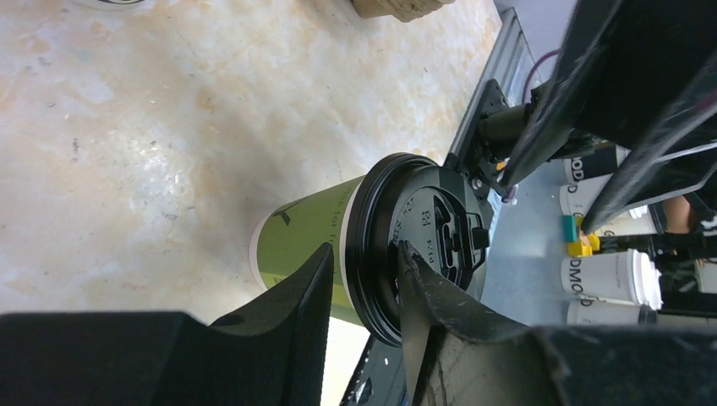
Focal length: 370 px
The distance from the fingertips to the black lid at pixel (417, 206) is 3 cm.
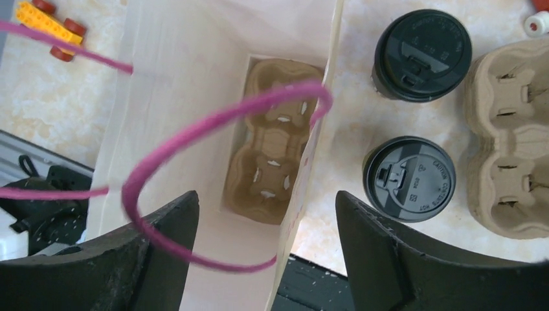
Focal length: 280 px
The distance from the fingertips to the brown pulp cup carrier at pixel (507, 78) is 35 cm.
